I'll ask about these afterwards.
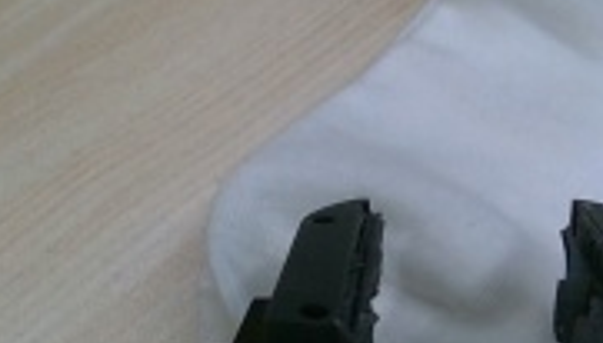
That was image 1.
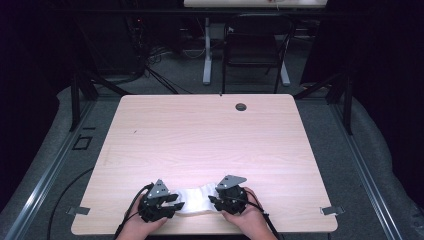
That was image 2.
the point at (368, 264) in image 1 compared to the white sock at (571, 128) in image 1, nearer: point at (368, 264) in image 1
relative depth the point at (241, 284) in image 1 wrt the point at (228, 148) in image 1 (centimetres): -3.9
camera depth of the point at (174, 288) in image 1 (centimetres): 13.5
